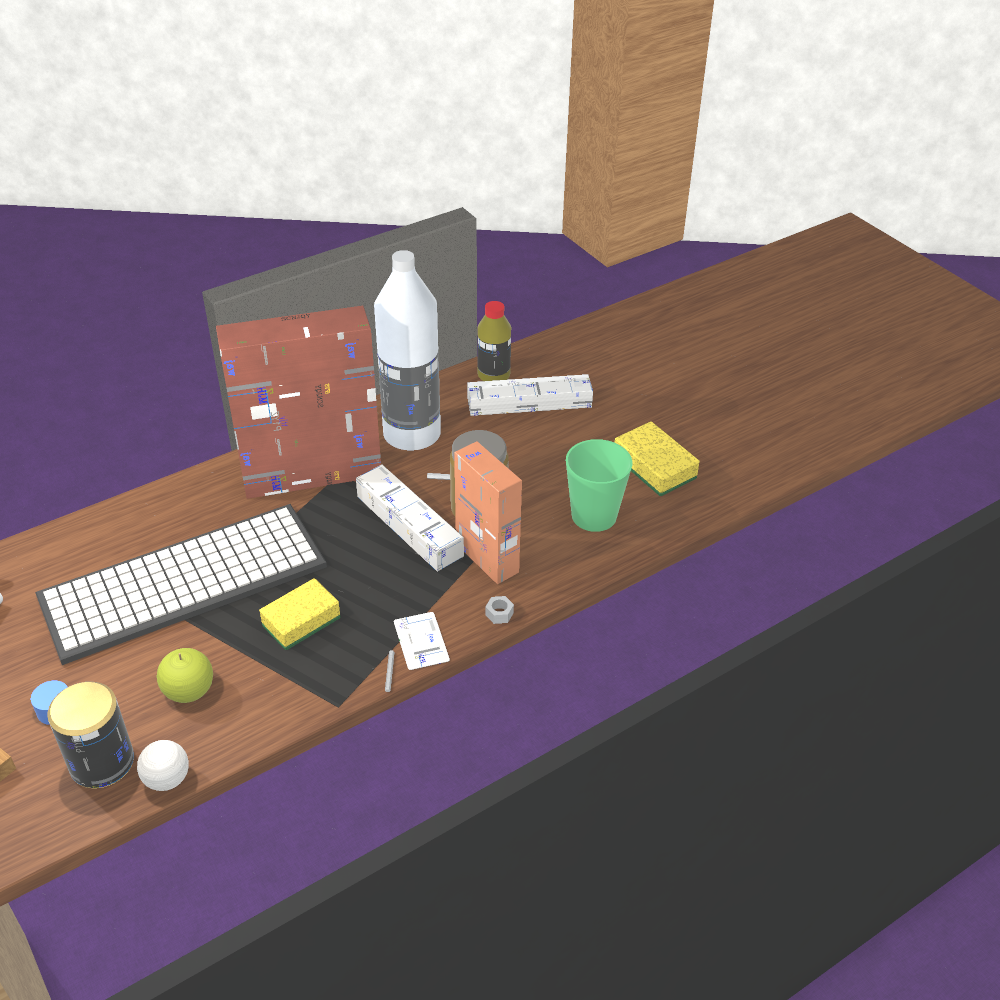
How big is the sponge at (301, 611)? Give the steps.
Real size ≈ 9.3 cm
Opposite edges: (268, 632), (331, 594)
Size in pixels = √((331 - 268)² + (632 - 594)²) = 74 px
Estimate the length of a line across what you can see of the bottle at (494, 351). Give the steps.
Real size ≈ 13.1 cm
Opposite edges: (494, 301), (494, 380)
Size in pixels = 380 - 301 = 79 px
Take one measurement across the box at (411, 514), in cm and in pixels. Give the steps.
Real size ≈ 5.5 cm
Opposite edges: (396, 531), (423, 502)
Size in pixels = √((423 - 396)² + (531 - 502)²) = 40 px
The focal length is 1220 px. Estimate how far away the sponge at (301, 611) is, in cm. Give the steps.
Distance from the camera = focal length · real size / size in pixels = 1220 · 9.3 / 74 = 153.3 cm
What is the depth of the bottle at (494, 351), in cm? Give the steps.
Distance from the camera = focal length · real size / size in pixels = 1220 · 13.1 / 79 = 202.3 cm
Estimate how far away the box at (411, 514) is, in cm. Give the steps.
Distance from the camera = focal length · real size / size in pixels = 1220 · 5.5 / 40 = 167.8 cm
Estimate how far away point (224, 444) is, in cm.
326.4
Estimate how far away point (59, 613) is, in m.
1.57
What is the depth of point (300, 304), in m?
2.84
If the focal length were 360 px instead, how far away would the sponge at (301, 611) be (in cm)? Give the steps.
Distance from the camera = focal length · real size / size in pixels = 360 · 9.3 / 74 = 45.2 cm
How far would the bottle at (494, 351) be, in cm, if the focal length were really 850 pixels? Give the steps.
Distance from the camera = focal length · real size / size in pixels = 850 · 13.1 / 79 = 140.9 cm
